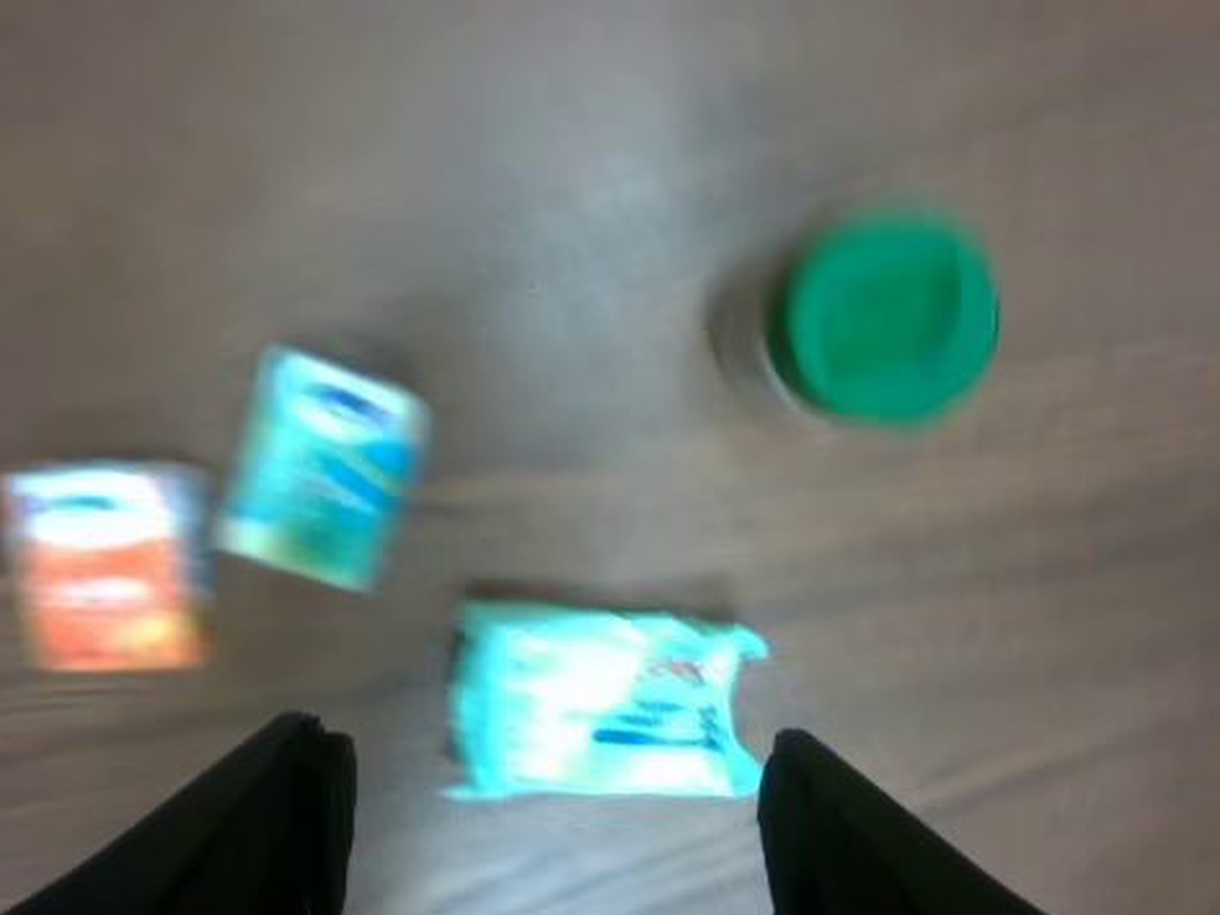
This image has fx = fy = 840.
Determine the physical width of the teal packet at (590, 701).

A gripper closing on the teal packet at (590, 701) needs an opening of about 72 mm.

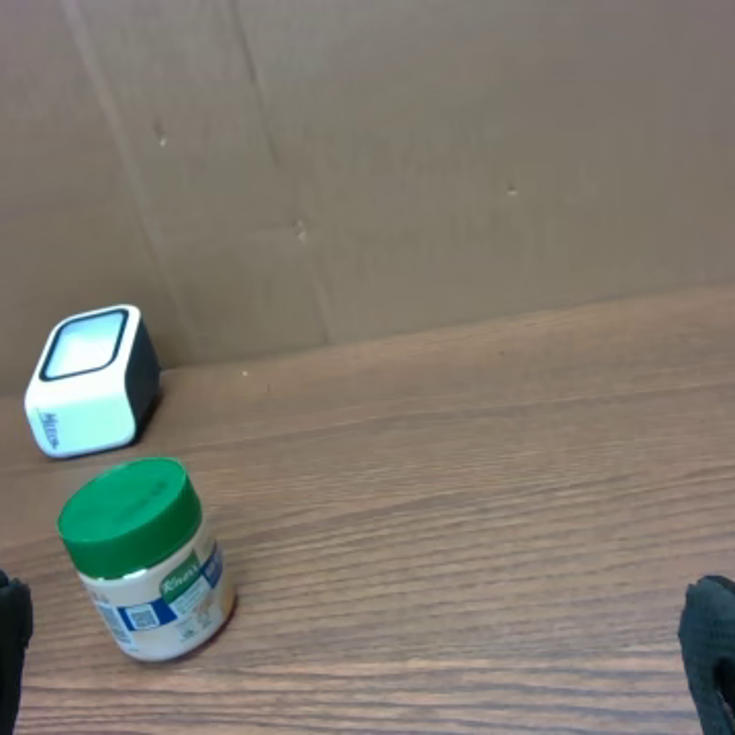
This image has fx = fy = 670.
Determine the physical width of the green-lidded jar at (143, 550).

A gripper closing on the green-lidded jar at (143, 550) needs an opening of about 62 mm.

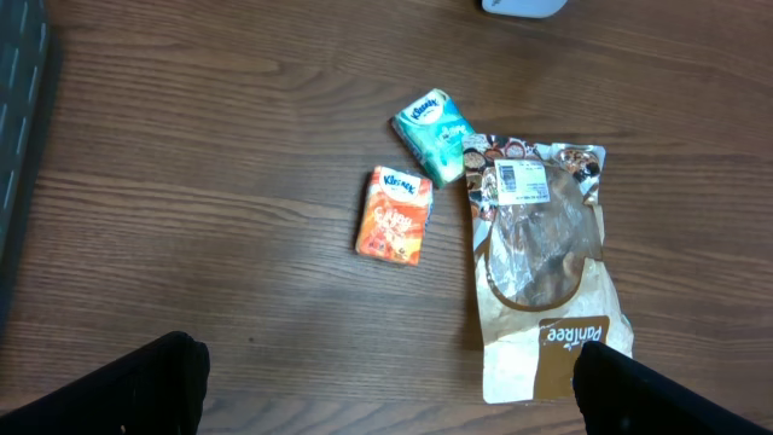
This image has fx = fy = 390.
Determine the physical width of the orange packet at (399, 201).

A gripper closing on the orange packet at (399, 201) needs an opening of about 51 mm.

